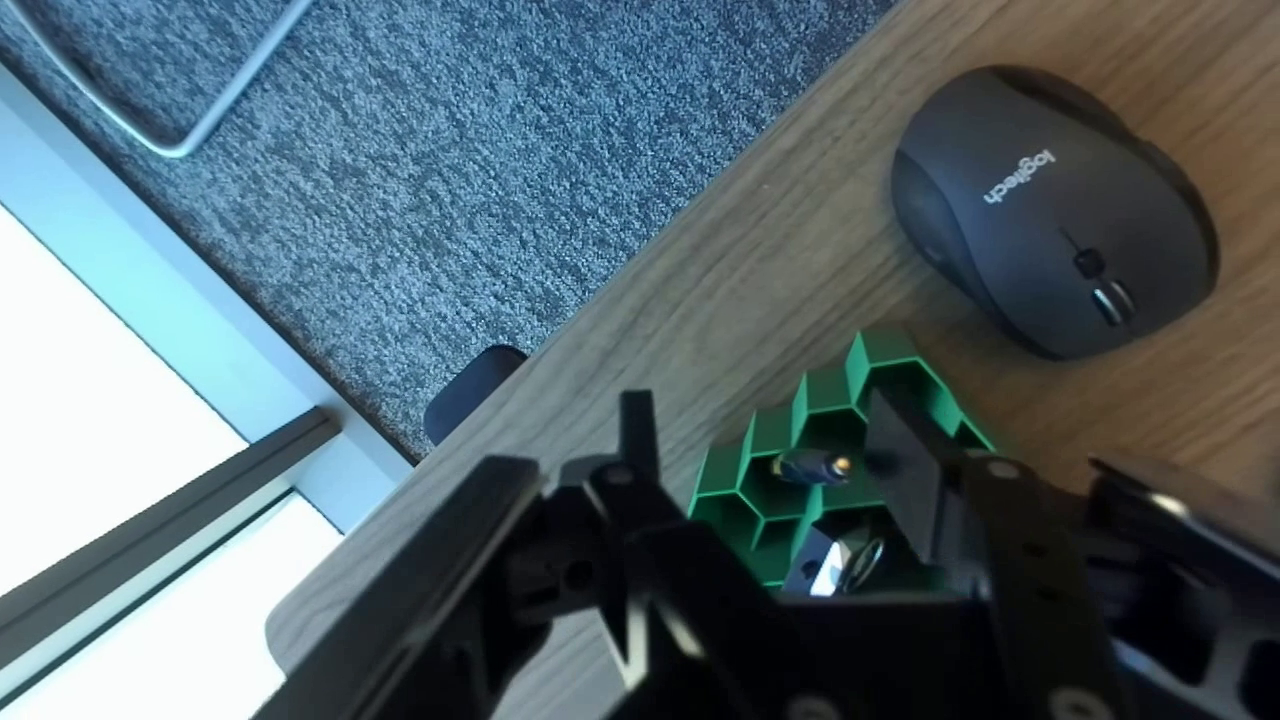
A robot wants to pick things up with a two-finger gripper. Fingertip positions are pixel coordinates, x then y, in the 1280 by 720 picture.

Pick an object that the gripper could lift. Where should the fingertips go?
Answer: [[935, 297], [1148, 115]]

